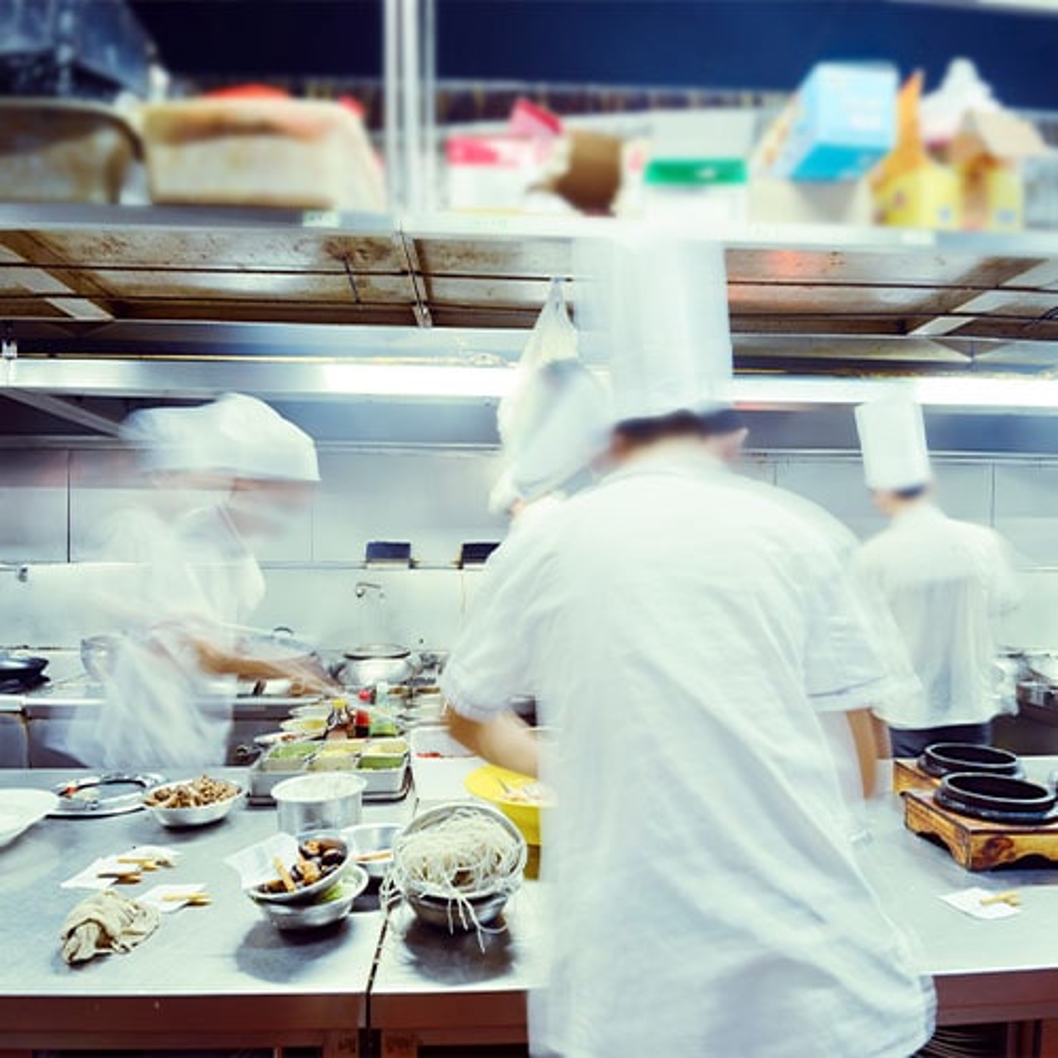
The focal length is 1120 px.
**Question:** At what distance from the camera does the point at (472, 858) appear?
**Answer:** 1.78m.

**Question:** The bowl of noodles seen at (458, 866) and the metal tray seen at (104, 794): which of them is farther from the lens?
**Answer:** The metal tray.

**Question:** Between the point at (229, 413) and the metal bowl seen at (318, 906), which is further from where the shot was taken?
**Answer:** The point at (229, 413).

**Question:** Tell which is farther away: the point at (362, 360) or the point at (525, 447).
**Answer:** The point at (362, 360).

